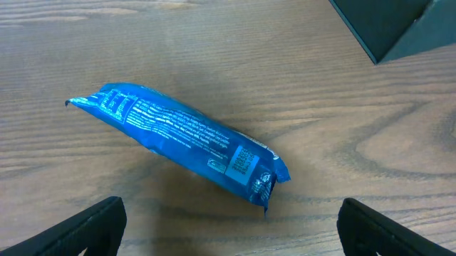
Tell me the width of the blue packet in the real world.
4.3 centimeters

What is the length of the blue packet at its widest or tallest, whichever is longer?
15.5 centimeters

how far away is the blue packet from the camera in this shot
17.6 centimeters

